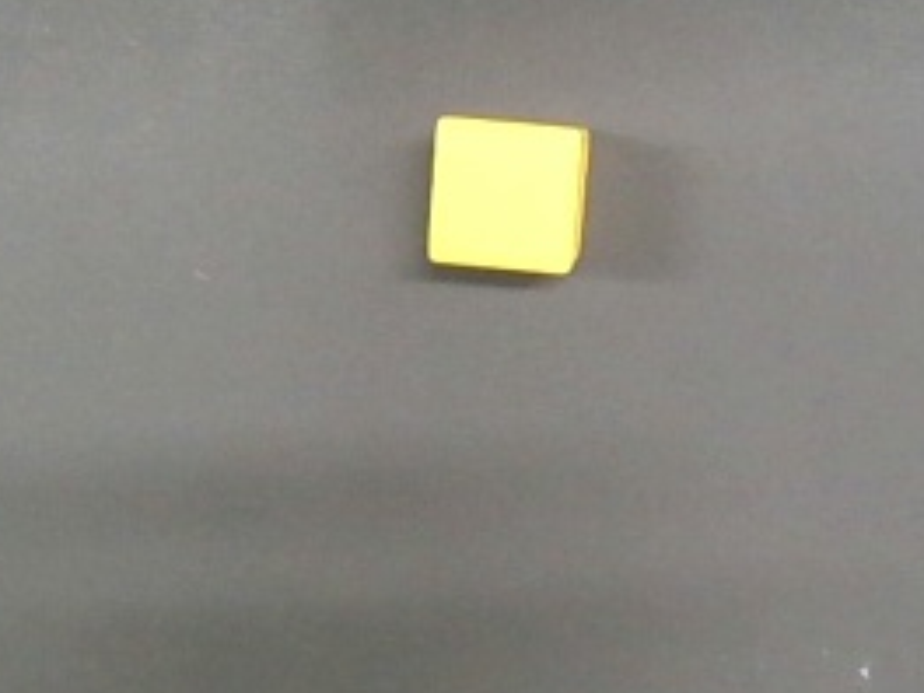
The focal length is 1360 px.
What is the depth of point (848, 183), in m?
0.503
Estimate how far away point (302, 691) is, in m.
0.550
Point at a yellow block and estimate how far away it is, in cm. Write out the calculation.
Pixel: (505, 180)
Opposite edges: (430, 190), (584, 202)
Apparent size = sqrt((584 - 430)**2 + (202 - 190)**2) = 154 px
Actual size ~ 5.3 cm
Depth = focal length * actual size / apparent size = 1360 * 5.3 / 154 = 46.8 cm
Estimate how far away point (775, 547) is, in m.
0.527
